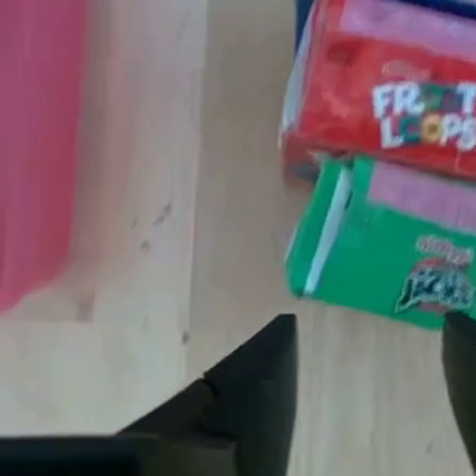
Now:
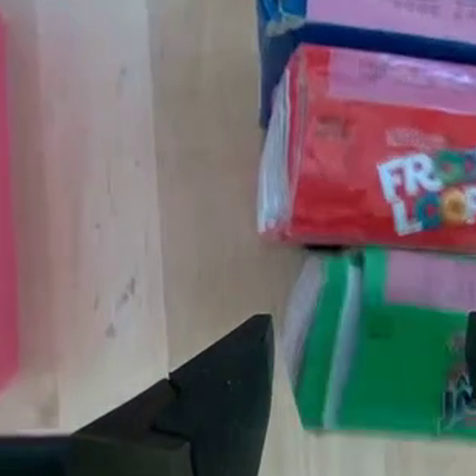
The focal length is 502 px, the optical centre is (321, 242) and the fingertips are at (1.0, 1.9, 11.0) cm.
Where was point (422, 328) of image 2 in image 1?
[397, 228]
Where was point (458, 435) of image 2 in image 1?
[413, 320]
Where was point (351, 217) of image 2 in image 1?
[346, 127]
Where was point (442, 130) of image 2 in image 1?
[430, 66]
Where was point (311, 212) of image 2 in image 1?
[315, 120]
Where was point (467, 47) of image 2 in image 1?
[461, 0]
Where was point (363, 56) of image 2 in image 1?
[375, 0]
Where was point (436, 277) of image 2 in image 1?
[412, 187]
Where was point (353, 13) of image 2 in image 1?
out of view
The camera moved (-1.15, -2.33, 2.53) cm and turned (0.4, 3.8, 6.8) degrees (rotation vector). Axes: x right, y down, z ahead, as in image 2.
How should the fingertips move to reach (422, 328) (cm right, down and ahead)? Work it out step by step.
In image 1: (397, 228)
Lens distortion: small
Without the rotation = (397, 228) rotated by (-0.4, -3.8, -6.8) degrees = (361, 225)
Shift in y = 225 − 328 = -103 px
Pixels from centre = 225 − 242 = -17 px
Depth = (focal length × move down − pixels from centre × move ahead) ÷ shift = (502 × (-2.33) − (-17) × 2.53) ÷ (-103) = (-1169.66 − (-43.01)) ÷ (-103) = -1126.65 ÷ (-103) = 10.9 cm
Right of the camera = (x − centre x) × depth ÷ focal length = (422 − 321) × 10.9 ÷ 502 = 2.2 cm
Down from the camera = (y − centre y) × depth ÷ focal length = (328 − 242) × 10.9 ÷ 502 = 1.9 cm
Offset = (right, down, depth) − fingertips = (2.2, 1.9, 10.9) − (1.0, 1.9, 11.0) = (1.2, 0.0, -0.1) cm
Would the fingertips close on that exact spot? yes
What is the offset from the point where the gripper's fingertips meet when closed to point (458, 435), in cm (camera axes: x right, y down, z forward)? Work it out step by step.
In image 1: (413, 320)
Lens distortion: small
Without the rotation = (413, 320) rotated by (-0.4, -3.8, -6.8) degrees = (388, 313)
Shift in y = 313 − 435 = -122 px
Pixels from centre = 313 − 242 = 71 px
Depth = (focal length × move down − pixels from centre × move ahead) ÷ shift = (502 × (-2.33) − 71 × 2.53) ÷ (-122) = (-1169.66 − 179.63) ÷ (-122) = -1349.29 ÷ (-122) = 11.1 cm
Right of the camera = (x − centre x) × depth ÷ focal length = (458 − 321) × 11.1 ÷ 502 = 3.0 cm
Down from the camera = (y − centre y) × depth ÷ focal length = (435 − 242) × 11.1 ÷ 502 = 4.3 cm
Offset = (right, down, depth) − fingertips = (3.0, 4.3, 11.1) − (1.0, 1.9, 11.0) = (2.0, 2.4, 0.1) cm
Would the fingertips close on that exact spot? no
